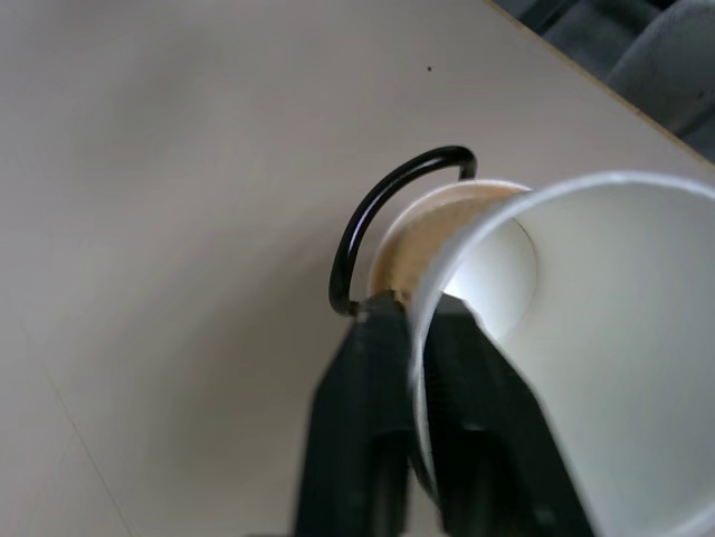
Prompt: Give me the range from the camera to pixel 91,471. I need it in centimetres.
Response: The distance between the lens and pixel 91,471 is 28.5 cm.

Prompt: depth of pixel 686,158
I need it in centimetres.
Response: Pixel 686,158 sits 24.0 cm from the camera.

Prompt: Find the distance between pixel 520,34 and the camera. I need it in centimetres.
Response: In this image, the depth of pixel 520,34 is roughly 27.4 cm.

